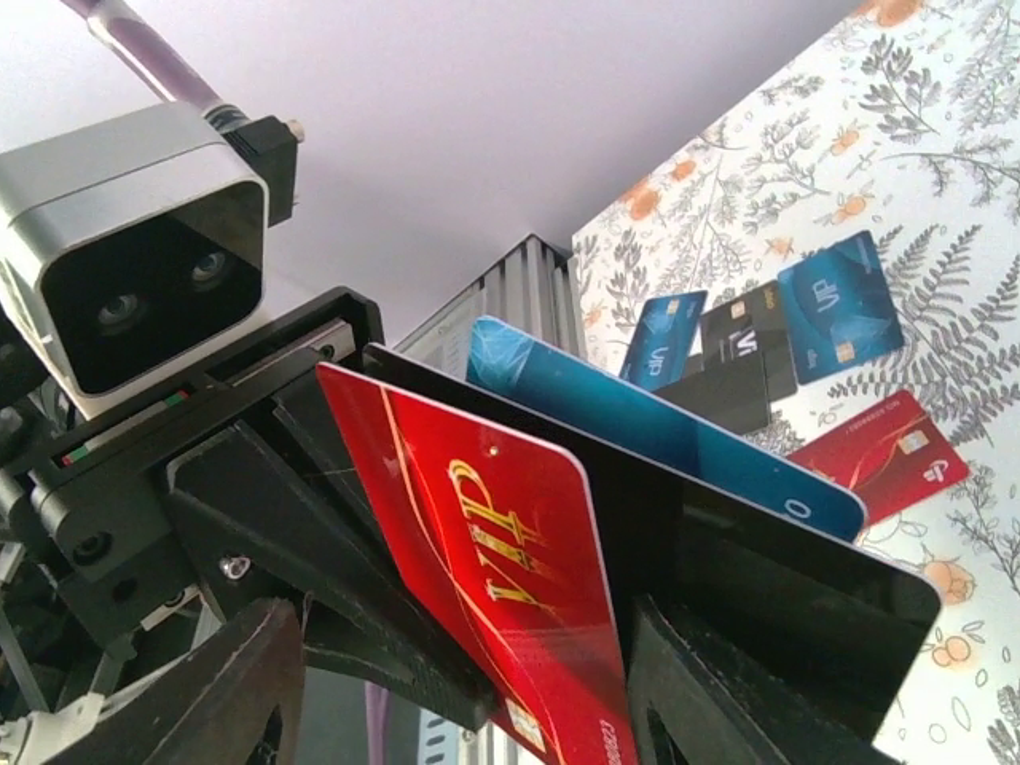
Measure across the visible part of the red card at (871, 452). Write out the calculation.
Actual size ≈ 4.9 cm
Edge pixels: (852, 419), (904, 507)
Size in the image = √((904 − 852)² + (507 − 419)²) = 102 px
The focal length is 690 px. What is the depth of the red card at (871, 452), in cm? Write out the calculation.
Depth = focal length × actual size / size in the image = 690 × 4.9 / 102 = 33.1 cm
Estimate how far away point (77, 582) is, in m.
0.148
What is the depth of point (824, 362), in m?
0.361
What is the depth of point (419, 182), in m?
0.636
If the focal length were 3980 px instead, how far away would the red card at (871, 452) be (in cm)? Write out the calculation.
Depth = focal length × actual size / size in the image = 3980 × 4.9 / 102 = 191.2 cm
